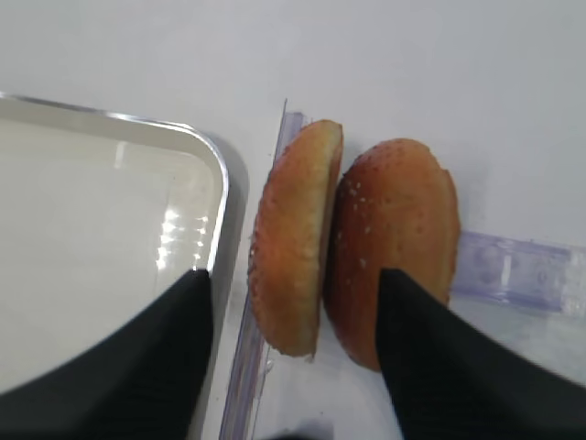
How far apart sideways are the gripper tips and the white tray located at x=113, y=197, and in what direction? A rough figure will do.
10cm left
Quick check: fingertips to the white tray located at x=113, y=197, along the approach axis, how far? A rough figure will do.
12cm
